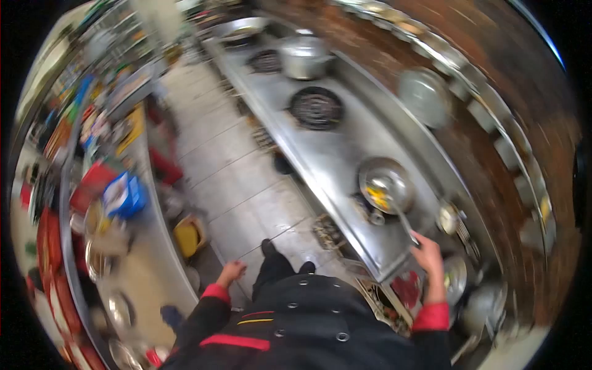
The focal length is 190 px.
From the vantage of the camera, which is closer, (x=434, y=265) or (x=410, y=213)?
(x=434, y=265)

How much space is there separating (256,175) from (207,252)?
839 millimetres

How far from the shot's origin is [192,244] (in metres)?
1.08

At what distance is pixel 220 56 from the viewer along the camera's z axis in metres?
1.26

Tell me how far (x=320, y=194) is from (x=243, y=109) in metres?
1.02

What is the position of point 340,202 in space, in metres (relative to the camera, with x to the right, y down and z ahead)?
(0.184, 0.072, 0.831)

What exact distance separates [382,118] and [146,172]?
54.45 inches

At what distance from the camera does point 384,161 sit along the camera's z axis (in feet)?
2.65

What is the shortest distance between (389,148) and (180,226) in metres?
1.47

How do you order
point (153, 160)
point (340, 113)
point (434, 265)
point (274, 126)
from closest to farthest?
point (434, 265)
point (274, 126)
point (340, 113)
point (153, 160)

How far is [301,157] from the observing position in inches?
36.46

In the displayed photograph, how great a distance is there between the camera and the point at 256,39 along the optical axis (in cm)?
123.8

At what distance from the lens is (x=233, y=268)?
0.63m

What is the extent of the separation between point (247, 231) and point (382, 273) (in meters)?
1.14

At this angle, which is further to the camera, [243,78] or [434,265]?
[243,78]

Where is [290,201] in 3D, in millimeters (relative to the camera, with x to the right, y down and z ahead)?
(-73, 138, 1652)

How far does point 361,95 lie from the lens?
3.399 feet

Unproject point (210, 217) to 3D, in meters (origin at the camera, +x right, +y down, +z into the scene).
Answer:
(-0.739, 0.272, 1.470)

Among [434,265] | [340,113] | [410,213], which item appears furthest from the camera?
[340,113]

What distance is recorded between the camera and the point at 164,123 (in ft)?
4.74

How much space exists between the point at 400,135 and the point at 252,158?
137.6cm

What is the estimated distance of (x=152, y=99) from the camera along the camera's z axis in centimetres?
125.5

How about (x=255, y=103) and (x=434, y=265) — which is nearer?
(x=434, y=265)
